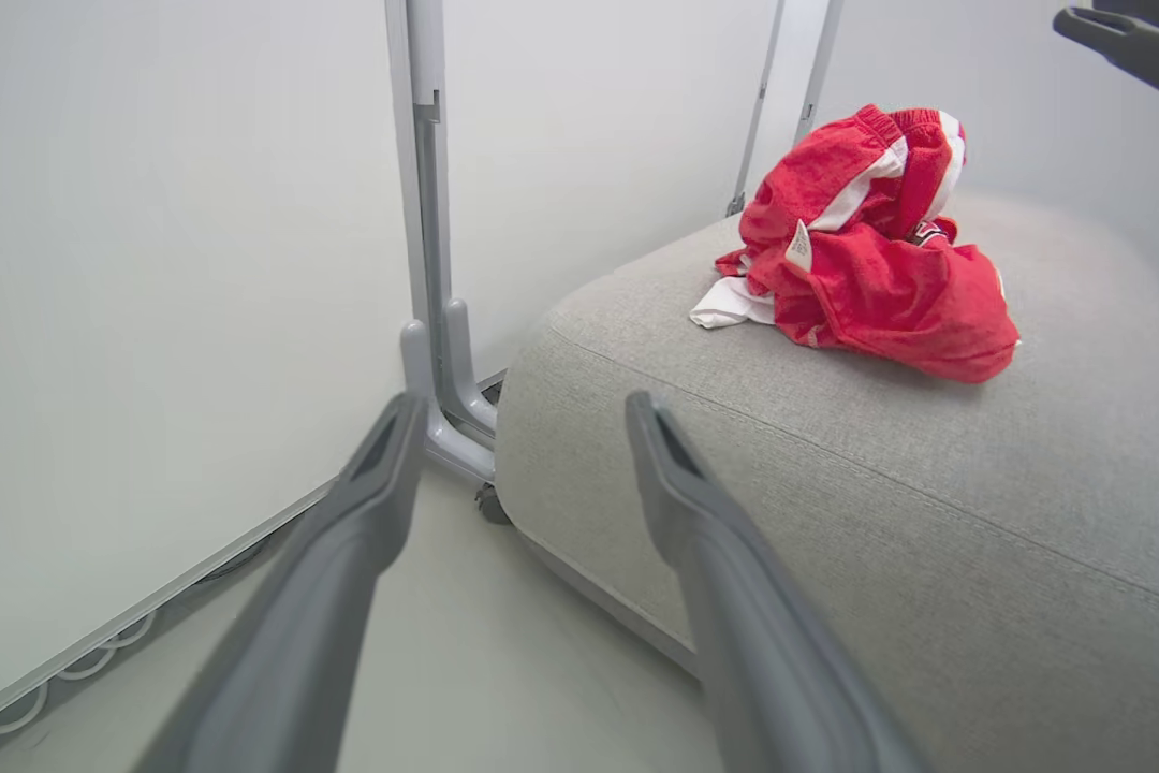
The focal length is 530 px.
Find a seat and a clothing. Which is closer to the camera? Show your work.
Seat: at (991, 516), depth ≈ 28.4 cm
Clothing: at (862, 272), depth ≈ 34.5 cm
Depths: 28.4 < 34.5
Answer: seat
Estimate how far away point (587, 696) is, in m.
0.520
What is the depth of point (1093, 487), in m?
0.280
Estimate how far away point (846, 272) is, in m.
0.357
